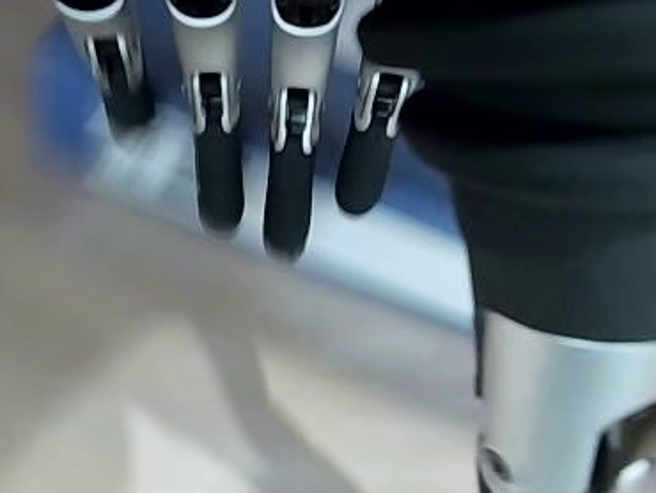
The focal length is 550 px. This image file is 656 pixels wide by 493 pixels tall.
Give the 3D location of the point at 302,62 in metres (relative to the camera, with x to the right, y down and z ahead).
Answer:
(-0.006, -0.041, 0.127)

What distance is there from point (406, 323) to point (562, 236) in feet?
0.417

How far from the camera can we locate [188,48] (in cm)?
12.0

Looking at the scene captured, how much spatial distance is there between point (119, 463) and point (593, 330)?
97 millimetres

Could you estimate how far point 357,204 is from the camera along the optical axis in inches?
5.86

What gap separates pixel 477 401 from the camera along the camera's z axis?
17.1 centimetres

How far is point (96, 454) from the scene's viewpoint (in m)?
0.113

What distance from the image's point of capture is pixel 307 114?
0.134 metres

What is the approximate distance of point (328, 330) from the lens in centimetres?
16.8

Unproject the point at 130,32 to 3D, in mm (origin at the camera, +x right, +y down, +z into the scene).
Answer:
(-43, -47, 120)

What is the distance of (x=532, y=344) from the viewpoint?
0.219 feet

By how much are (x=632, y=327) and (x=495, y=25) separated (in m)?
0.033

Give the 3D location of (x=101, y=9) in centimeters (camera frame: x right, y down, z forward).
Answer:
(-4.5, -4.7, 10.8)

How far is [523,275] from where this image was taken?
62 mm

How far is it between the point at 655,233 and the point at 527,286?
0.012m

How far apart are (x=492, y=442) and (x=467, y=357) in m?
0.103

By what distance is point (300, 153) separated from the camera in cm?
13.9
